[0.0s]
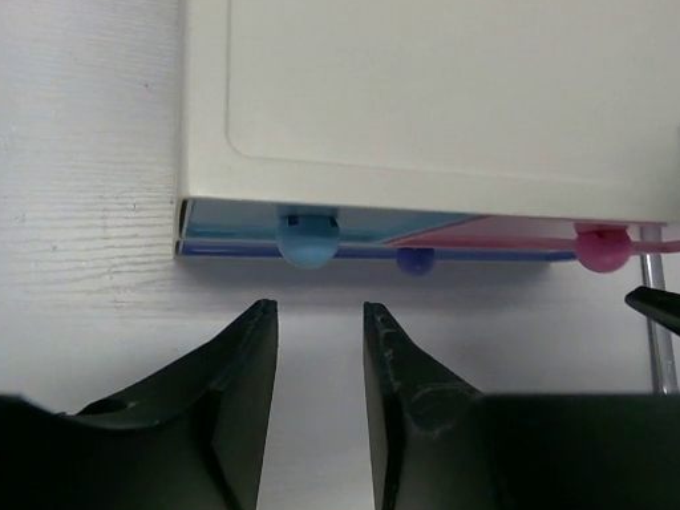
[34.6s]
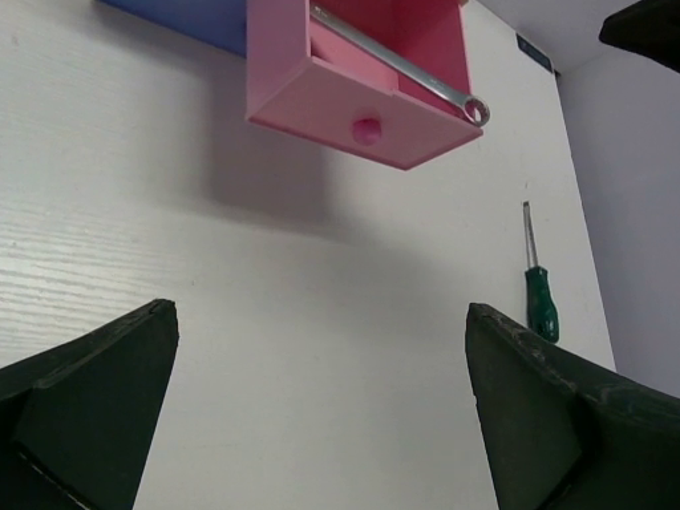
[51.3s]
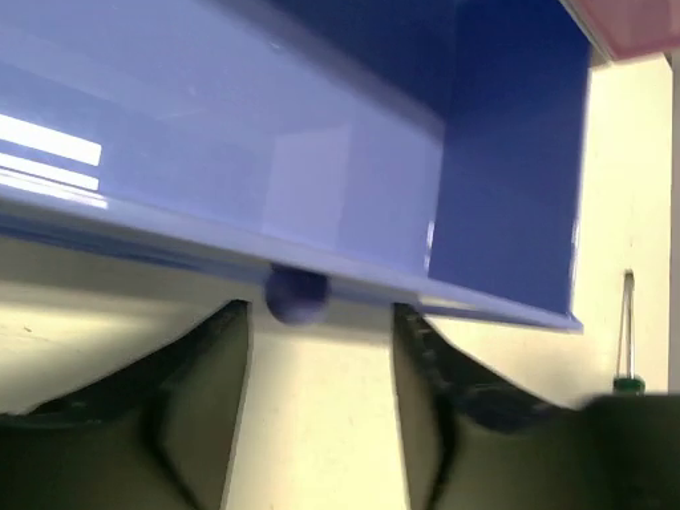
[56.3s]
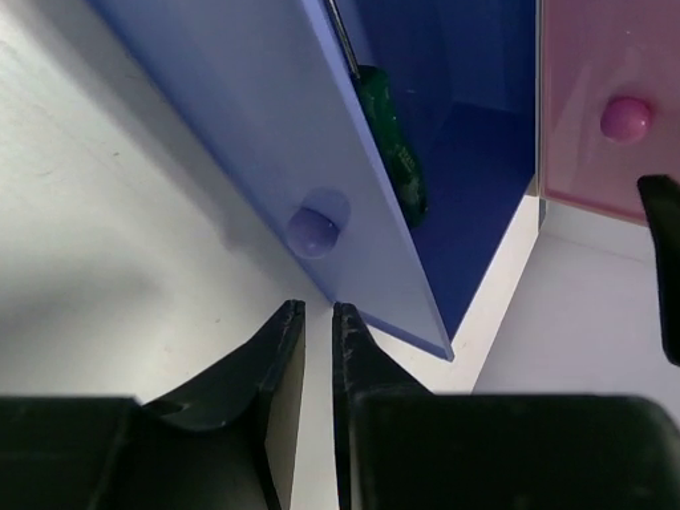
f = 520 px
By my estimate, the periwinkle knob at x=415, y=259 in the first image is 25.0 cm from the camera.
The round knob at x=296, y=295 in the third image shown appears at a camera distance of 14.5 cm.
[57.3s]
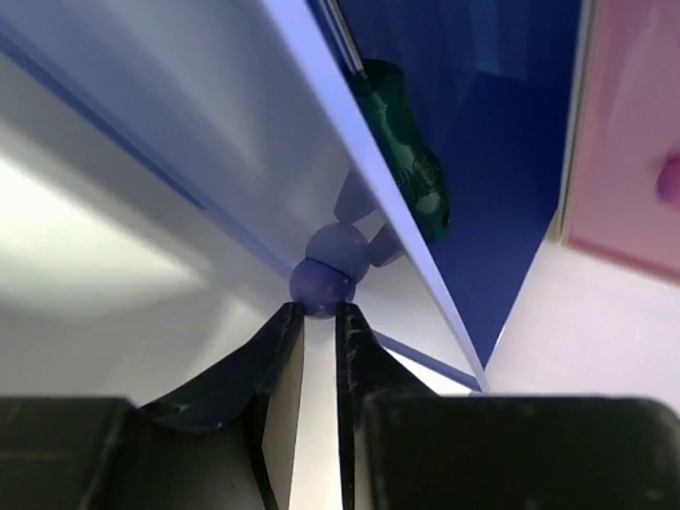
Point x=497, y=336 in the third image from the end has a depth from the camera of 30.8 cm.
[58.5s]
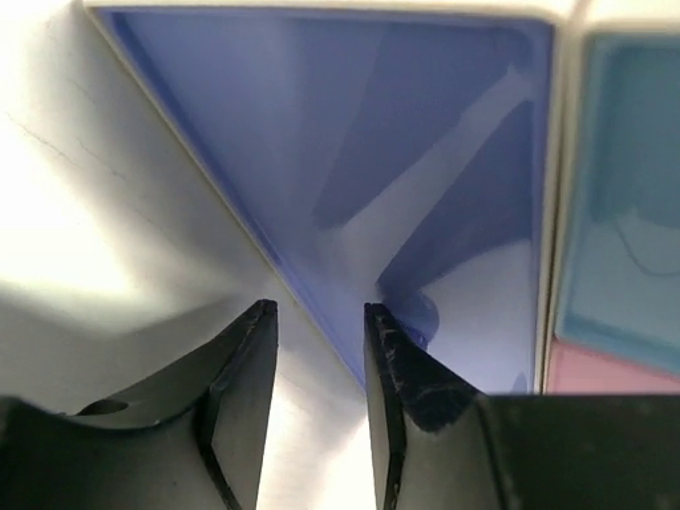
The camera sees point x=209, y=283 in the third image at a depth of 16.9 cm.
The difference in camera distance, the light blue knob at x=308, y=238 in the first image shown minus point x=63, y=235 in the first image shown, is -9.4 cm.
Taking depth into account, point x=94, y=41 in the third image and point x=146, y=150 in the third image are 3.2 cm apart.
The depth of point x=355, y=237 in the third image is 22.1 cm.
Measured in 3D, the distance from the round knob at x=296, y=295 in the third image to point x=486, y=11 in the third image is 18.7 cm.
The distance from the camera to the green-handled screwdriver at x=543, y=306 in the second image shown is 62.5 cm.
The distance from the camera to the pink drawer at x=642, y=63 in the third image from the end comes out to 19.4 cm.
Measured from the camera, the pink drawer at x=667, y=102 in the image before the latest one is 13.4 cm away.
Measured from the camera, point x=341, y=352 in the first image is 28.2 cm away.
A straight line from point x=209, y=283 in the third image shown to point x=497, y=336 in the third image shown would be 19.8 cm long.
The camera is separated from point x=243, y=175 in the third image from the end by 18.9 cm.
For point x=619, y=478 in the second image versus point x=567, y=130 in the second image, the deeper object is point x=567, y=130 in the second image.
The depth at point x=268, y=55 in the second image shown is 31.5 cm.
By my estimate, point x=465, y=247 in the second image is 58.5 cm from the camera.
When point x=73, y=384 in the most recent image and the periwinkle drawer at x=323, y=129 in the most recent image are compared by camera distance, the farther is point x=73, y=384 in the most recent image.
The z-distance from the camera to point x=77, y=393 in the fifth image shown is 13.3 cm.
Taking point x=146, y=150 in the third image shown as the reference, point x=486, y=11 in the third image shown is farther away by 9.7 cm.
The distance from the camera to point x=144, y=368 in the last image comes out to 12.5 cm.
